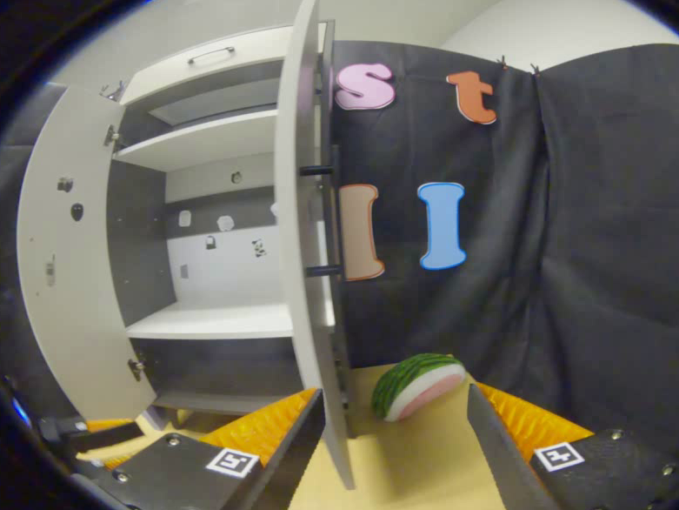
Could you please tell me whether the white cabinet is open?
Yes, the white cabinet is open.

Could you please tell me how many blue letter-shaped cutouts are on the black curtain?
There is one blue letter-shaped cutout on the black curtain.

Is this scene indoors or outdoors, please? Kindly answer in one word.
Indoors

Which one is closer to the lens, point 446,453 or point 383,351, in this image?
Point 446,453

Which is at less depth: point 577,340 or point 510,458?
Point 510,458

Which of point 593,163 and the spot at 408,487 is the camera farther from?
Point 593,163

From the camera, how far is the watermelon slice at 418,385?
0.662 m

